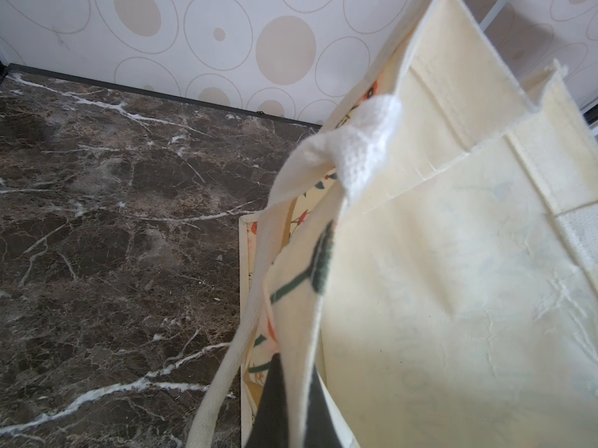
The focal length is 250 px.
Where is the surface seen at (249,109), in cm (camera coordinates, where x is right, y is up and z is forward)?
(-10.0, 21.5, 50.2)

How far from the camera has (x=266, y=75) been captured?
457mm

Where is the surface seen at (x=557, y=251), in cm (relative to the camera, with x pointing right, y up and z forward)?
(18.3, -1.8, 18.4)

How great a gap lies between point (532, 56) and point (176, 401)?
79.9cm

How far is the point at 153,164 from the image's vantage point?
352 mm

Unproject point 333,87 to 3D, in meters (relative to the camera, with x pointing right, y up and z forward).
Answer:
(0.067, 0.252, 0.502)

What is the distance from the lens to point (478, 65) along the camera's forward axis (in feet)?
0.348

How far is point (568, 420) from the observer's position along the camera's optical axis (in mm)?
199

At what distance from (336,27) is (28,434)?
586 mm

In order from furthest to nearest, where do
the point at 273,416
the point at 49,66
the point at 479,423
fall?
the point at 49,66, the point at 479,423, the point at 273,416

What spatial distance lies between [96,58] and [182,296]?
386mm

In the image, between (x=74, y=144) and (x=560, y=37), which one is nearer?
(x=74, y=144)

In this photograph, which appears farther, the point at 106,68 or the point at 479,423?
the point at 106,68

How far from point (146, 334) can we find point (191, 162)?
0.754ft

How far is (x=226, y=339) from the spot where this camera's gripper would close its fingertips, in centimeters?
21.6

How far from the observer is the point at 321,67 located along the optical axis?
46.5 centimetres

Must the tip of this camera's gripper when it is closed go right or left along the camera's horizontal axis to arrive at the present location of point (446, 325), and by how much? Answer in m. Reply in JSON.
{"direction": "right", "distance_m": 0.139}

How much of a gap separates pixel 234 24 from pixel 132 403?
0.475 metres

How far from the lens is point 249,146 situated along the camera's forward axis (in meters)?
0.432

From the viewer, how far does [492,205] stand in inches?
7.33

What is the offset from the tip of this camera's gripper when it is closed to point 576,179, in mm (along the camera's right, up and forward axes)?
(169, 76, 61)

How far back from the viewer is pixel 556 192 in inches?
6.50

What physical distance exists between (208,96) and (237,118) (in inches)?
2.89

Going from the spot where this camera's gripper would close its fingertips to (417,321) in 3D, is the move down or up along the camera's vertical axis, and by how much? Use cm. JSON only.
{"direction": "down", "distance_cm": 3.4}

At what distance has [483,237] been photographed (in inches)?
7.91

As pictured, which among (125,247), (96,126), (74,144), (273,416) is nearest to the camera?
(273,416)

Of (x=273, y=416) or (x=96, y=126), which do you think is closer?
(x=273, y=416)
